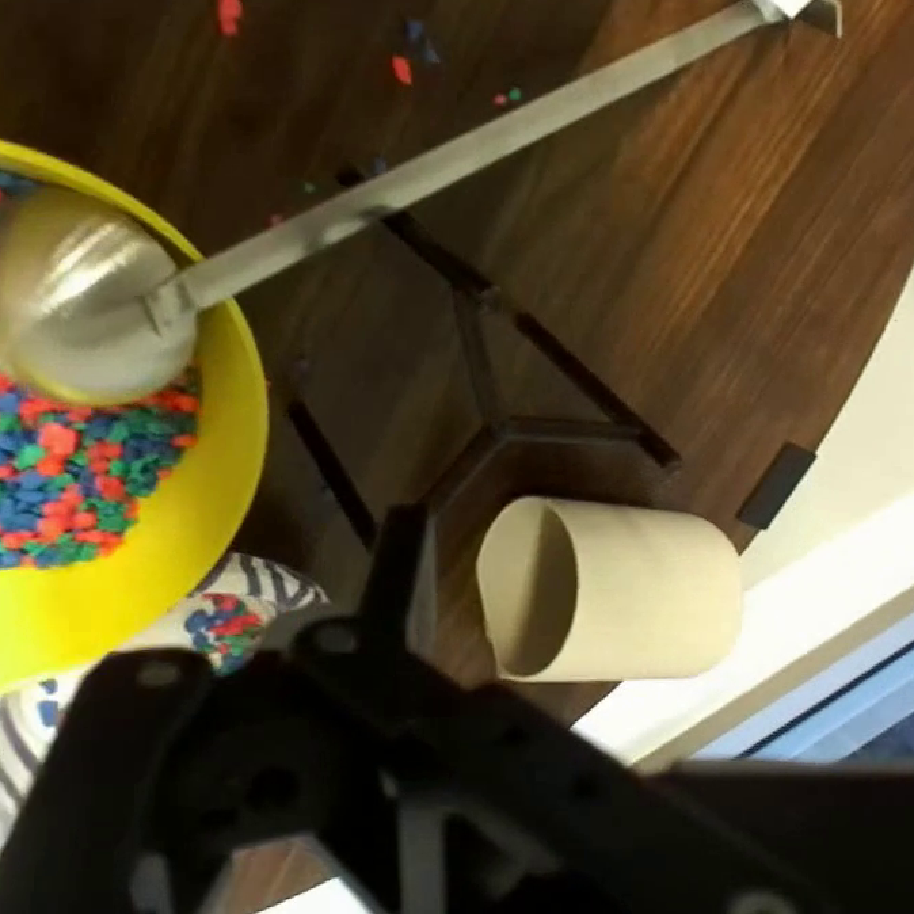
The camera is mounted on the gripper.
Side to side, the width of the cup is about 3.0 inches.
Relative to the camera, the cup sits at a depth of 16.1 inches.
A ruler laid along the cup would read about 4.7 inches.
